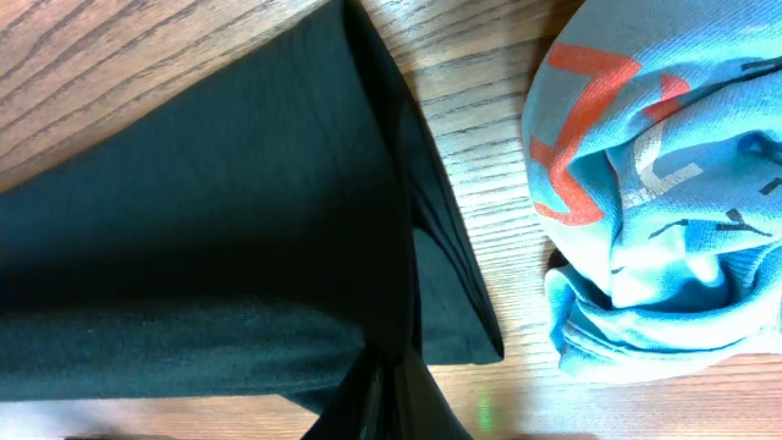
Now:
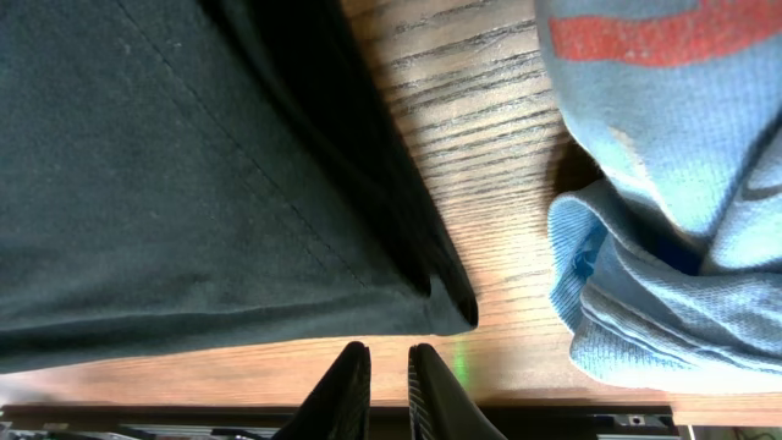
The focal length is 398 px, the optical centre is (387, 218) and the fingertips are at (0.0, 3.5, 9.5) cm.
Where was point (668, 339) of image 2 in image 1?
[601, 346]
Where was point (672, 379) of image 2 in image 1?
[608, 372]
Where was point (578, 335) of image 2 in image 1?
[562, 354]
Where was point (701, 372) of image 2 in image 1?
[618, 364]
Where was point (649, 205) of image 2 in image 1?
[588, 277]
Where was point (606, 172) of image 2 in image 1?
[569, 261]
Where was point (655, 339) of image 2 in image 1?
[596, 347]
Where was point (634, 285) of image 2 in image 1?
[585, 319]
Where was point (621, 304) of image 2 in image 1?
[581, 331]
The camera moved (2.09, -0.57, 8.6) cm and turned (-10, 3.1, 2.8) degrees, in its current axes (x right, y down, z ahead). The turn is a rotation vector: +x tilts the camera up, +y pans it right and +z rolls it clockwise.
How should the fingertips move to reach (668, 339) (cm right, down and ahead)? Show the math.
Same point in image 1: (601, 346)
Lens distortion: small
With the camera's turn undone = (601, 346) rotated by (10, -3.1, -2.8) degrees = (571, 261)
Shift in x = 571 - 668 = -97 px
Pixels from centre = 571 - 387 = 184 px
Depth = (focal length · move right - pixels from centre · move ahead) / shift = (398 · 2.09 - 184 · 8.6) / (-97) = (831.82 - 1582.4) / (-97) = -750.58 / (-97) = 7.7 cm
Right of the camera = (x - centre x) · depth / focal length = (668 - 387) · 7.7 / 398 = 5.4 cm
Down from the camera = (y - centre y) · depth / focal length = (339 - 218) · 7.7 / 398 = 2.3 cm
From the fingertips = (right, down, depth) - fingertips = (5.4, 2.3, 7.7) - (0.0, 3.5, 9.5) = (5.4, -1.2, -1.8) cm
Between the fingers? no
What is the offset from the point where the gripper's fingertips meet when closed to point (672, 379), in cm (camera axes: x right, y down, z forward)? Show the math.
Same point in image 1: (608, 372)
Lens distortion: small
With the camera's turn undone = (608, 372) rotated by (10, -3.1, -2.8) degrees = (576, 284)
Shift in x = 576 - 672 = -96 px
Pixels from centre = 576 - 387 = 189 px
Depth = (focal length · move right - pixels from centre · move ahead) / shift = (398 · 2.09 - 189 · 8.6) / (-96) = (831.82 - 1625.4) / (-96) = -793.58 / (-96) = 8.3 cm
Right of the camera = (x - centre x) · depth / focal length = (672 - 387) · 8.3 / 398 = 5.9 cm
Down from the camera = (y - centre y) · depth / focal length = (379 - 218) · 8.3 / 398 = 3.4 cm
From the fingertips = (right, down, depth) - fingertips = (5.9, 3.4, 8.3) - (0.0, 3.5, 9.5) = (5.9, -0.1, -1.2) cm
Between the fingers? no
